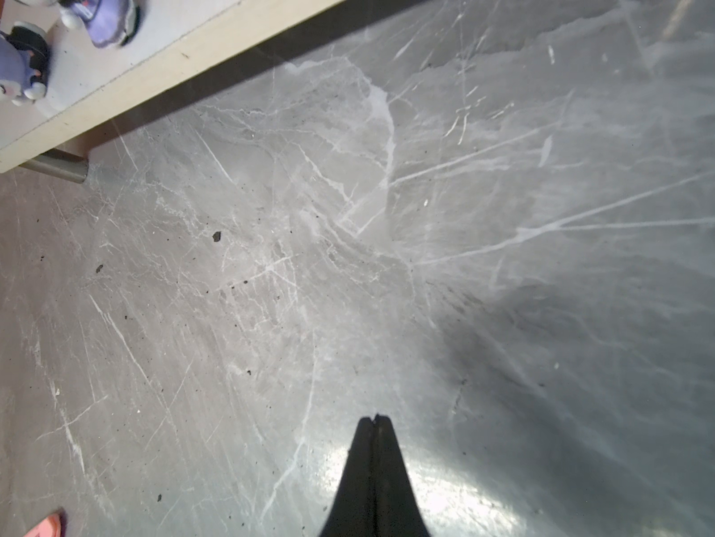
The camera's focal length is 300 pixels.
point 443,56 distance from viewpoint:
5.3 inches
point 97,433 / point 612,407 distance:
13.3 inches
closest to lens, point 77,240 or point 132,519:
point 132,519
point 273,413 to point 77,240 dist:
11.4 inches
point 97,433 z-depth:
10.0 inches
